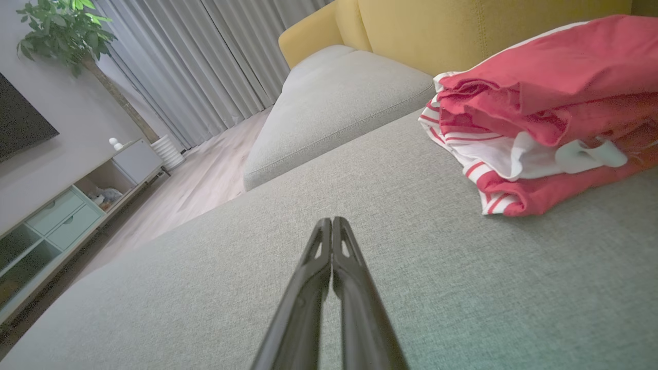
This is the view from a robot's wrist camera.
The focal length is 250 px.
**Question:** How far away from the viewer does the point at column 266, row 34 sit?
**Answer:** It's about 304.9 cm away.

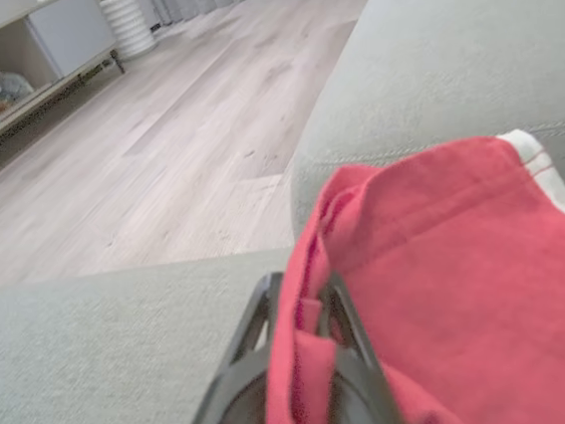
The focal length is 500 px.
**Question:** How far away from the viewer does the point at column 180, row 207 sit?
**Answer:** It's about 128.6 cm away.

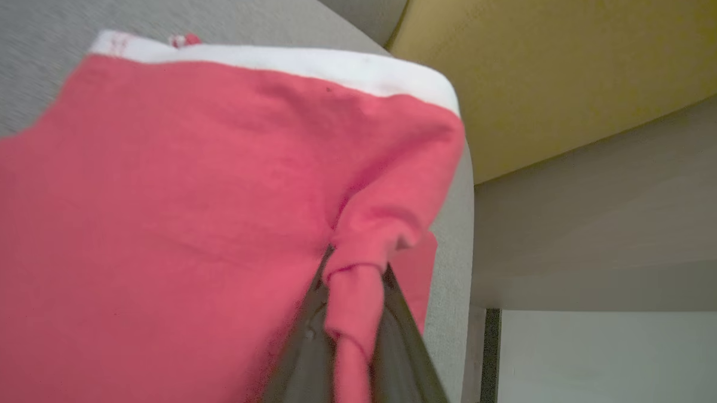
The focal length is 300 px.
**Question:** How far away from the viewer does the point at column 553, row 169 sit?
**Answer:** It's about 49.7 cm away.

